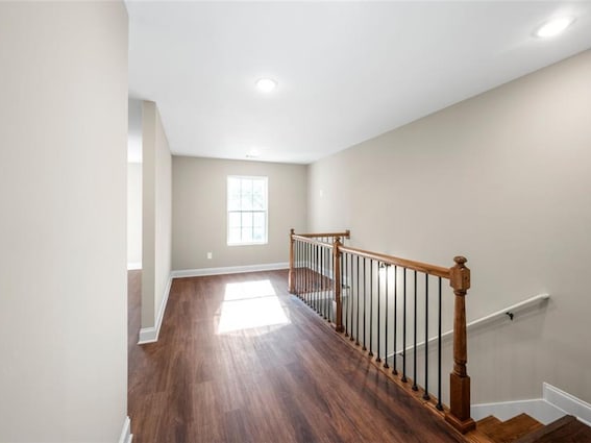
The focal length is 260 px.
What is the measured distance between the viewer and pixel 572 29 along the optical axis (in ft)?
5.46

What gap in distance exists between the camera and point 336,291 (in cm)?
305

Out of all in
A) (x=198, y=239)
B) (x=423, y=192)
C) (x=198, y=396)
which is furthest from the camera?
(x=198, y=239)

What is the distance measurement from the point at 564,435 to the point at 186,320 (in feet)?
11.1

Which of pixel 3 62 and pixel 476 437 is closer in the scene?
pixel 3 62

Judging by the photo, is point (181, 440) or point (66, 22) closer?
point (66, 22)

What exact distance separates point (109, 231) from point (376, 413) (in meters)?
1.88

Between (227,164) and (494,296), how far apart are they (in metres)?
4.98

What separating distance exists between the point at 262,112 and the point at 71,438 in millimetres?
2924

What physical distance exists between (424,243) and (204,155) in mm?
4305

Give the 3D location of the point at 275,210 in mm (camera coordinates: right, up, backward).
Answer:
(-459, 269, -6034)

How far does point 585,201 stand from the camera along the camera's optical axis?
1.89m

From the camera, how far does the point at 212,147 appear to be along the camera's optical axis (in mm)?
4582

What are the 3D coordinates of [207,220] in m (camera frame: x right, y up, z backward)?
(-1.85, 0.03, -5.49)

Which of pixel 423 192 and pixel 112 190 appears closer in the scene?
pixel 112 190

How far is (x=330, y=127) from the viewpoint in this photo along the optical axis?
3.58 metres

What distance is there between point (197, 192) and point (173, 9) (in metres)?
4.17

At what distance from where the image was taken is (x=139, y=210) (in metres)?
6.38

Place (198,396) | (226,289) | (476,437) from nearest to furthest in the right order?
(476,437), (198,396), (226,289)

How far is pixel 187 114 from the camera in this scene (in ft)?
9.99

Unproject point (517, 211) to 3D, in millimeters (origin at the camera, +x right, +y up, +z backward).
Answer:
(1942, 92, -2279)

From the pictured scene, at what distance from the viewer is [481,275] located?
2564 mm

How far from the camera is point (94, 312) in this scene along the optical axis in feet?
3.39
